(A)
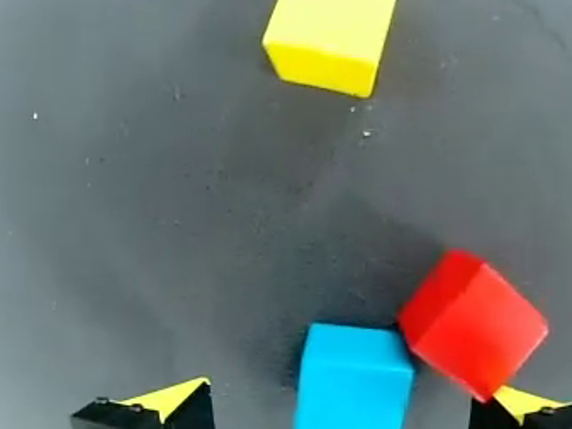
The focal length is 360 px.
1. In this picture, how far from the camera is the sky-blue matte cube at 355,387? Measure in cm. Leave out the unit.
8
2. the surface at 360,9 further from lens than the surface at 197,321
no
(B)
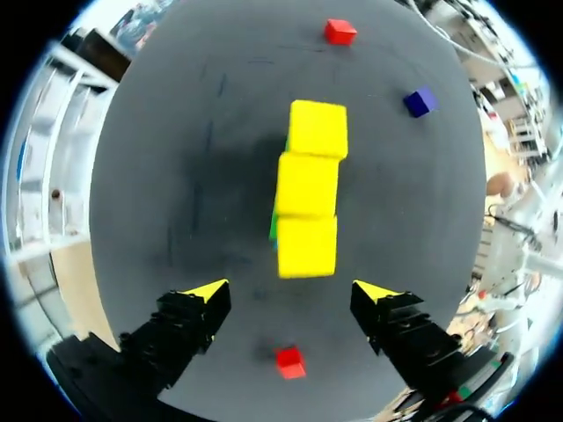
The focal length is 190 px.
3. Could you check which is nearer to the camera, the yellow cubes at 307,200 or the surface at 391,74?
yellow cubes at 307,200
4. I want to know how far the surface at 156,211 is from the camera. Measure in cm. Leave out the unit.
17
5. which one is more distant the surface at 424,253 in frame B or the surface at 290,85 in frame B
surface at 424,253 in frame B
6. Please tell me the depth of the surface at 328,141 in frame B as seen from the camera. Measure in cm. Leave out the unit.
9
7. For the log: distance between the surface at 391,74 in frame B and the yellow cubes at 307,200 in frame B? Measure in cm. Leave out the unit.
25
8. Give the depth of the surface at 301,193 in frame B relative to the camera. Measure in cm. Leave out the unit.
9
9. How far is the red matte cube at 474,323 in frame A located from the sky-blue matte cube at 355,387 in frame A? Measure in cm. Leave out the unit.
4
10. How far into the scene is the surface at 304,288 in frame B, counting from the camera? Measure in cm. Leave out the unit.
19
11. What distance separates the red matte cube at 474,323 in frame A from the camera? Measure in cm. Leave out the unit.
8
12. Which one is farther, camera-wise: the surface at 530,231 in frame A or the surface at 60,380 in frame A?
surface at 60,380 in frame A
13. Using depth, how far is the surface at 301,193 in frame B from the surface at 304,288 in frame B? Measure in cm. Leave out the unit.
13
